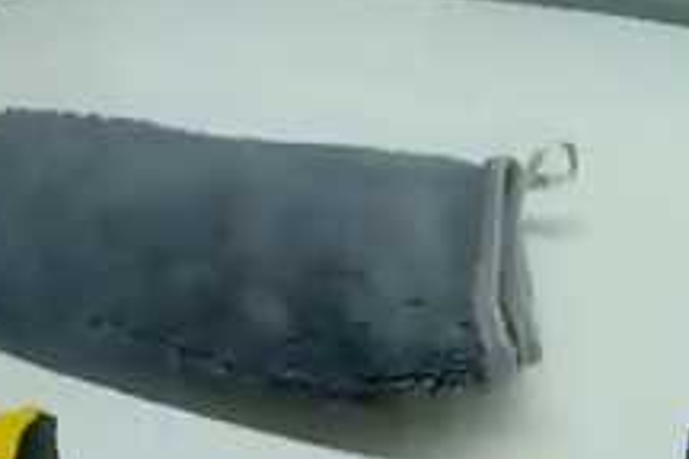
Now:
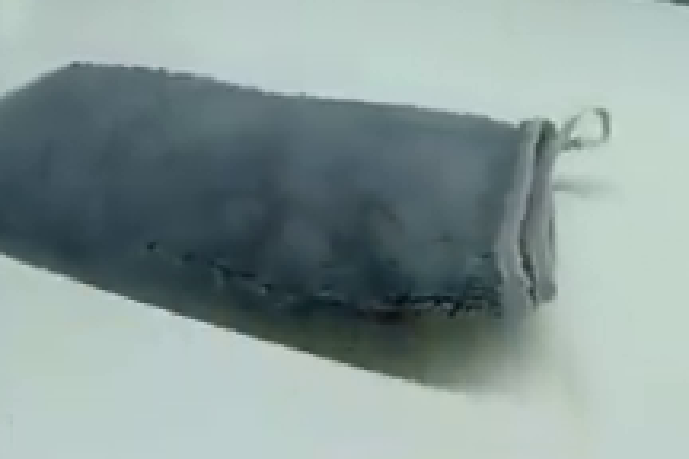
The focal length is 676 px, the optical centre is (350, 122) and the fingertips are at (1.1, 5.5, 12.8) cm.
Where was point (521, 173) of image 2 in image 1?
[491, 221]
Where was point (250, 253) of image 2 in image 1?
[205, 328]
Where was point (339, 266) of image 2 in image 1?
[304, 340]
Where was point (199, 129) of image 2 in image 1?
[142, 178]
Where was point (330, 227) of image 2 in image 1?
[290, 294]
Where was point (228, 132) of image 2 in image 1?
[173, 182]
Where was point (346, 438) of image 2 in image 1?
out of view
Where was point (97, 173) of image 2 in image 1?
[35, 225]
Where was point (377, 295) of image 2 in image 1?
[349, 373]
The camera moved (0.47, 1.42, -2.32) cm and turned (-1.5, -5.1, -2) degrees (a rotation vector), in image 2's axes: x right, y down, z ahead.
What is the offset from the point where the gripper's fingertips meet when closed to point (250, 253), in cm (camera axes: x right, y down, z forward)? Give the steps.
Match in image 1: (205, 328)
Lens distortion: too large to triangulate
Depth by eye ≈ 26.3 cm
Right of the camera ≈ -4.0 cm
Down from the camera ≈ 5.2 cm
From the fingertips = (right, down, depth) - fingertips = (-4.0, 5.2, 26.3) - (1.1, 5.5, 12.8) = (-5.1, -0.3, 13.5) cm
If I closed now, would that point be between the fingertips? no
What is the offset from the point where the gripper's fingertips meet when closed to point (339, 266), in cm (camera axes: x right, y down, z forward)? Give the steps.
Match in image 1: (304, 340)
Lens distortion: too large to triangulate
Depth by eye ≈ 25.2 cm
Right of the camera = (x - centre x) · depth / focal length = (339 - 350) · 25.2 / 676 = -0.4 cm
Down from the camera = (y - centre y) · depth / focal length = (266 - 122) · 25.2 / 676 = 5.4 cm
From the fingertips = (right, down, depth) - fingertips = (-0.4, 5.4, 25.2) - (1.1, 5.5, 12.8) = (-1.5, -0.1, 12.4) cm
If I closed now, would that point be between the fingertips? no
